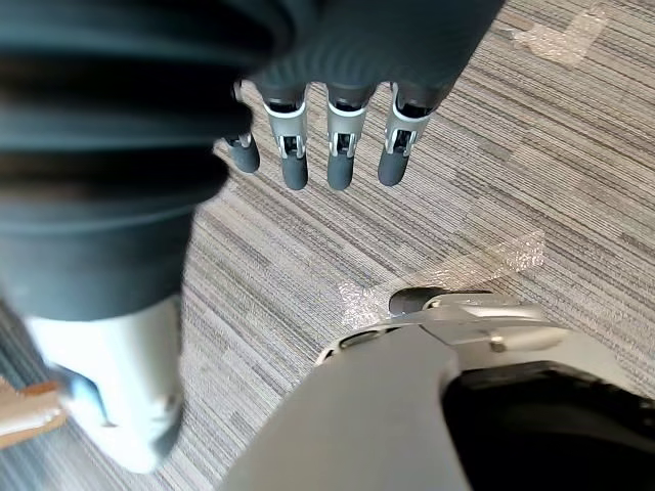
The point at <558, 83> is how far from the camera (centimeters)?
49.3 cm
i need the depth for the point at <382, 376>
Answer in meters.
0.123 m
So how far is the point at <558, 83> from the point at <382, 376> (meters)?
0.612 m
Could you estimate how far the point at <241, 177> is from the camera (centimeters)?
67.5 cm
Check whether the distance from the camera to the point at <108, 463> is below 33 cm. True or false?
false
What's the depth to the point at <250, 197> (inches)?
26.2 in
